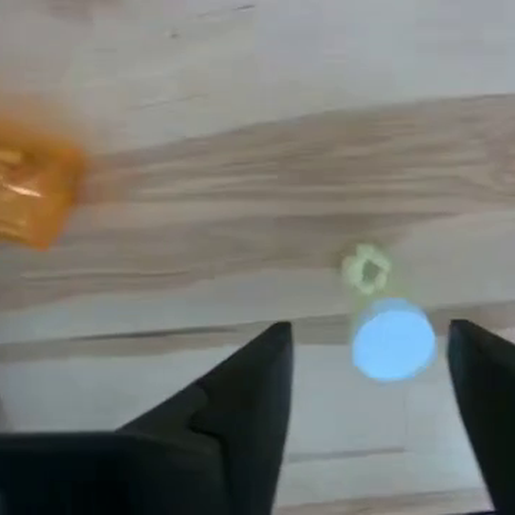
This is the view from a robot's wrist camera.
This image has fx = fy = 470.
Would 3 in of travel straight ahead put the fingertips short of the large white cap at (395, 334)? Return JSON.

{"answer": false}

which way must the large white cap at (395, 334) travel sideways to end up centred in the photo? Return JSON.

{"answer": "left"}

